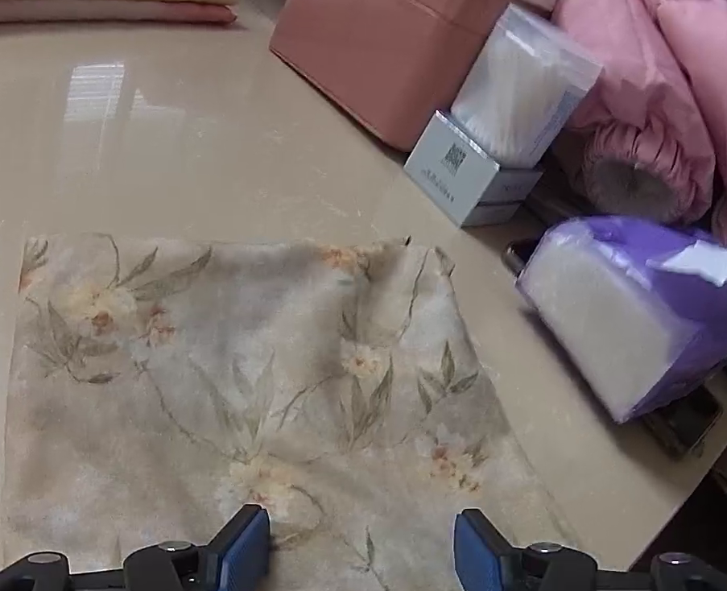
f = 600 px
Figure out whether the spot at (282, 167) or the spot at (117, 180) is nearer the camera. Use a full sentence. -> Of the spot at (117, 180) and the spot at (282, 167), the one in front from the camera's view is the spot at (117, 180).
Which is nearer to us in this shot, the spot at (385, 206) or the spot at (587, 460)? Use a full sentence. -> Of the spot at (385, 206) and the spot at (587, 460), the one in front from the camera's view is the spot at (587, 460).
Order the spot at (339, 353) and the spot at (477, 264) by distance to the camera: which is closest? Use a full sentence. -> Between the spot at (339, 353) and the spot at (477, 264), the lens is nearest to the spot at (339, 353).
